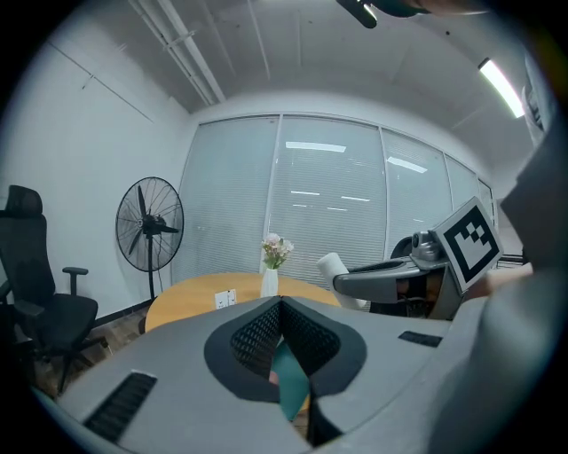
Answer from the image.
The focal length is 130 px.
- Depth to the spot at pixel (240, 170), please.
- 1255 mm from the camera.
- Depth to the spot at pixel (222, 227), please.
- 1234 mm from the camera.
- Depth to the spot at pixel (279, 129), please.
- 1243 mm from the camera.
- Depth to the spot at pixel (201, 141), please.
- 1345 mm from the camera.
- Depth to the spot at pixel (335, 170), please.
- 1167 mm from the camera.
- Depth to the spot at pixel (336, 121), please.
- 1198 mm from the camera.
